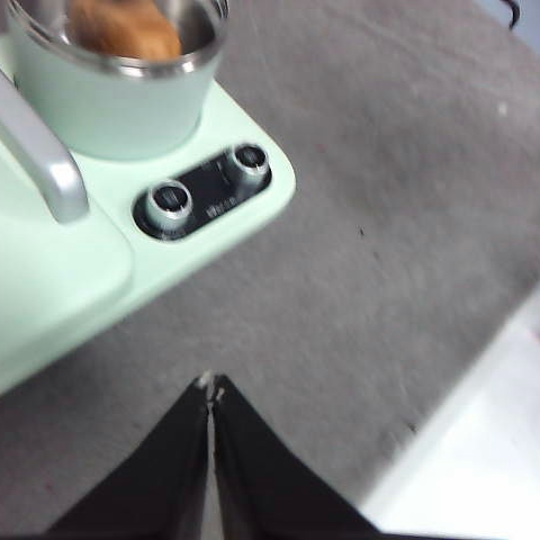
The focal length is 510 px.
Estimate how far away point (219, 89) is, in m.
0.47
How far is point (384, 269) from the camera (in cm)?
48.9
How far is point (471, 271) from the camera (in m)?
0.52
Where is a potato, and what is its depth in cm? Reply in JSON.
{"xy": [125, 28], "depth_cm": 35.5}
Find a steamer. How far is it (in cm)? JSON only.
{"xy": [118, 96], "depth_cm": 34.2}
